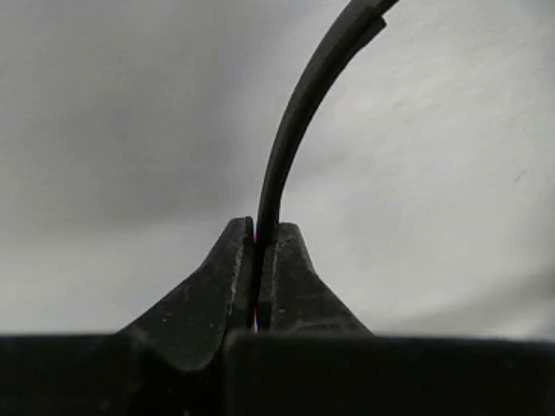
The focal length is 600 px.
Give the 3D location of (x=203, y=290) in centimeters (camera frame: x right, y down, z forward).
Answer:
(-1.2, 1.3, 9.9)

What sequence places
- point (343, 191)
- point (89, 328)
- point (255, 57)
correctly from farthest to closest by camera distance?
point (89, 328), point (343, 191), point (255, 57)

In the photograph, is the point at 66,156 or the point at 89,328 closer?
the point at 66,156

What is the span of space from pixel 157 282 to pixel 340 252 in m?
0.061

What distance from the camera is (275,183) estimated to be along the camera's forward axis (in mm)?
124

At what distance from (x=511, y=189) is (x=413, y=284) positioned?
45mm

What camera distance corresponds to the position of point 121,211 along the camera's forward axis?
188 millimetres

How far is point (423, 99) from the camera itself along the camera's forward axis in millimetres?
175

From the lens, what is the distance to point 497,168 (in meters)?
0.186

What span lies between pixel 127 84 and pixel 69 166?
32mm

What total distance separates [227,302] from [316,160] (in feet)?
0.315

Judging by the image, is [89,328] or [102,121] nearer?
[102,121]

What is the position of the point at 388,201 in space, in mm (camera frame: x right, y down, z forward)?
(35, -2, 190)

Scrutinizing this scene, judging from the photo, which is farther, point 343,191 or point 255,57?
point 343,191

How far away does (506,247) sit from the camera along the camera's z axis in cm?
20.0

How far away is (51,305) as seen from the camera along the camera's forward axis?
204 mm

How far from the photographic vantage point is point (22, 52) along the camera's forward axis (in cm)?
16.5

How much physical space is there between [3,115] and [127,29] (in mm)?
45

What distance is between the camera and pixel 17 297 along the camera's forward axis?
20.2 centimetres

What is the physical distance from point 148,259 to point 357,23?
118 millimetres

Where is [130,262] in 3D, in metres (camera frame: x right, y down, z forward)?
(-0.048, 0.018, 0.197)

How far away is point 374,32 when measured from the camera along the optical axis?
0.352ft

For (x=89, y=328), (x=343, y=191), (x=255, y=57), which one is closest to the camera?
(x=255, y=57)
